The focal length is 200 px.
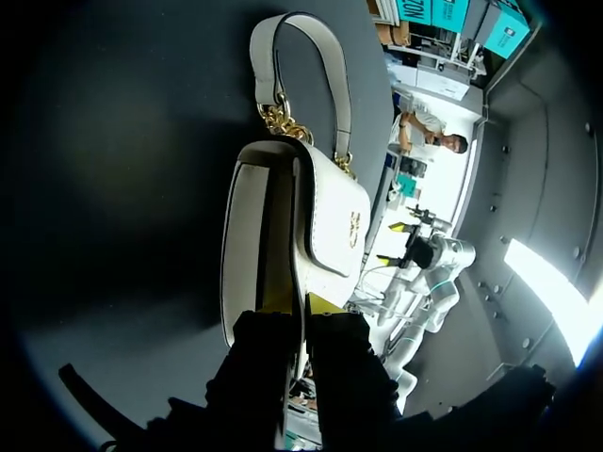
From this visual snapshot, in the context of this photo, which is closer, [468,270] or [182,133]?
[182,133]

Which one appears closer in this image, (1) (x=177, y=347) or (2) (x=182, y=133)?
(2) (x=182, y=133)

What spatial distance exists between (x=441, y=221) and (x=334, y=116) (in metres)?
1.57

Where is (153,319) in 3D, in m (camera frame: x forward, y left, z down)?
(0.078, 0.082, 0.053)

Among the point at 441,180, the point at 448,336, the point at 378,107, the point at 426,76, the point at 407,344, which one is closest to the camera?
the point at 378,107

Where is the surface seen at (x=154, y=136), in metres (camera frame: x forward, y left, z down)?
(0.057, 0.058, -0.035)

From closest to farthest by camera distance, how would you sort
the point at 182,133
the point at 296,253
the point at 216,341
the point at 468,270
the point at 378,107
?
the point at 182,133 → the point at 296,253 → the point at 216,341 → the point at 378,107 → the point at 468,270

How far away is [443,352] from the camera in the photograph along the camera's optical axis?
10.038 feet

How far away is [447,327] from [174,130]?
539.0 centimetres

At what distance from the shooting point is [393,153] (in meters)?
4.25

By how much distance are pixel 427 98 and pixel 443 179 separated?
2.12 m

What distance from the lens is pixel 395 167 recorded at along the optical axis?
13.897ft

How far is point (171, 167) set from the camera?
70 mm

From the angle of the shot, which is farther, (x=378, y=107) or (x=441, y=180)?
(x=441, y=180)

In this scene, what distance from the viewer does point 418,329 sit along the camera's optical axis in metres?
0.69

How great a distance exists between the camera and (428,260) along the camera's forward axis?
468 mm

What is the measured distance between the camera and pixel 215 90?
7.2 centimetres

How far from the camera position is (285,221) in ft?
0.33

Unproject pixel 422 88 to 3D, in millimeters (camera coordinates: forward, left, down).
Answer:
(3256, -2875, -3198)

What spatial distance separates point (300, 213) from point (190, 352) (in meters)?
0.14

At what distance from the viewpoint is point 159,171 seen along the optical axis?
6.6 cm

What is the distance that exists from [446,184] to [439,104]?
2073 mm

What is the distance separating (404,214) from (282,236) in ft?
16.85
